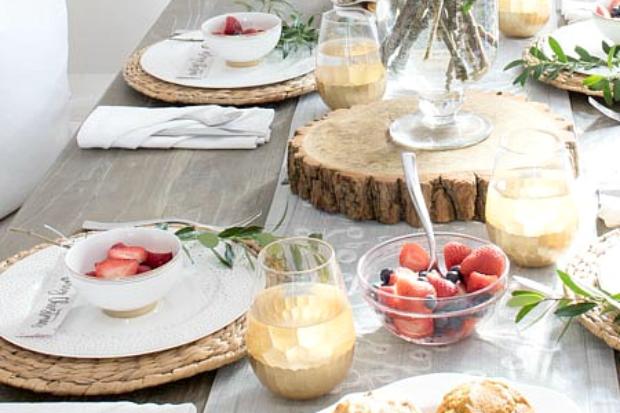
Query: In this picture, how far from the camera is the clear glass vase at pixel 437,15? Roughly is fine. Tell me briefly.
Result: The clear glass vase at pixel 437,15 sits about 2.5 m away.
Query: Roughly how far is the white cloth napkin at pixel 175,127 from the clear glass vase at pixel 437,15 in the actual scene? Roughly is fine. Tell me briefly.
Result: Looks like 0.4 m.
Query: Which has the lower depth value, the white cloth napkin at pixel 175,127 or the spot at 124,369? Tell me briefly.
Result: Closer: the spot at 124,369
Query: Does the spot at 196,90 lie farther from the camera than the spot at 606,359? Return a boolean.
Result: true
Query: I'd like the distance from the camera to the spot at 160,121. Roughly is fine. Tell me briefly.
Result: Roughly 2.8 m from the viewpoint.
